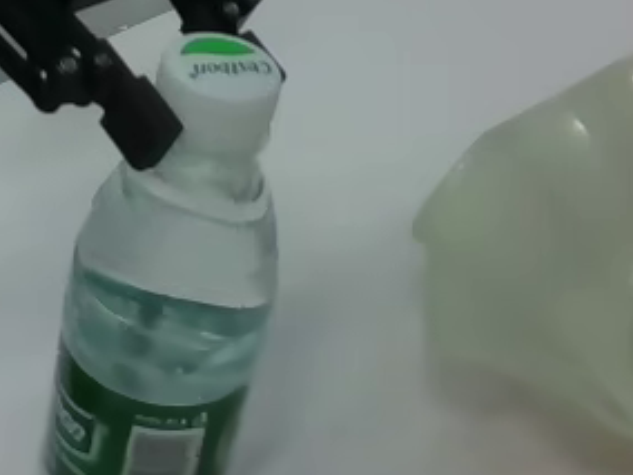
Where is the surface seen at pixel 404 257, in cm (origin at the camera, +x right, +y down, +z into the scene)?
(3.6, 0.8, 55.9)

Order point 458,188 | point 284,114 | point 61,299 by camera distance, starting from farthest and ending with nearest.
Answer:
point 284,114, point 61,299, point 458,188

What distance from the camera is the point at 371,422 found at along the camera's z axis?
475mm

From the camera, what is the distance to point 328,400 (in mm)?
492

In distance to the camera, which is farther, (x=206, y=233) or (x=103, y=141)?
(x=103, y=141)

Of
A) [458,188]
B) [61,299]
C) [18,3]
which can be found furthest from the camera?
[61,299]

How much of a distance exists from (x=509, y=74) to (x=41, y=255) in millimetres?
245

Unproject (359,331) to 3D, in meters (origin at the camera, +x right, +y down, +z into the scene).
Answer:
(0.016, 0.036, 0.524)

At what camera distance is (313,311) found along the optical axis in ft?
1.778

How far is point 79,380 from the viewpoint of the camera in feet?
1.240

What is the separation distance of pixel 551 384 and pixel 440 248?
7.7 cm

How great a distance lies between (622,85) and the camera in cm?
51.9

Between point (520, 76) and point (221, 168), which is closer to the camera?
point (221, 168)

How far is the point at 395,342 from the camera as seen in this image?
1.678 ft

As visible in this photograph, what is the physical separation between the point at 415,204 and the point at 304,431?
14.7 centimetres

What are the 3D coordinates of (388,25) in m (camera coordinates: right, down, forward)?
(0.041, -0.120, 0.766)

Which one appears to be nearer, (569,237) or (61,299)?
(569,237)

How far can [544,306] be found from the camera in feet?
1.589

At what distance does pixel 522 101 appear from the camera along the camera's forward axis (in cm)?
64.8

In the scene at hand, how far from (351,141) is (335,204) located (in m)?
0.057

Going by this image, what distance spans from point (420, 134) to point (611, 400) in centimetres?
22.0

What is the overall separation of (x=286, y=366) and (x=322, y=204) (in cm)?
11.8

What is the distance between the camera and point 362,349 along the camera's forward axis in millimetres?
514
